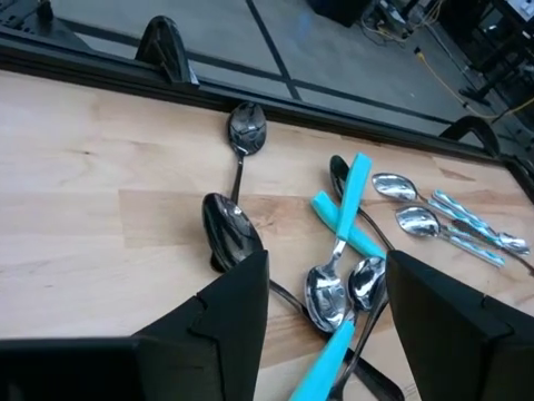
Input: To grab the dark spoon located at [233, 237], do I steer left or right?
Output: left
Input: How much more forward travel do the fingers need to be level with the dark spoon located at [233, 237]?
Output: 11.7 cm
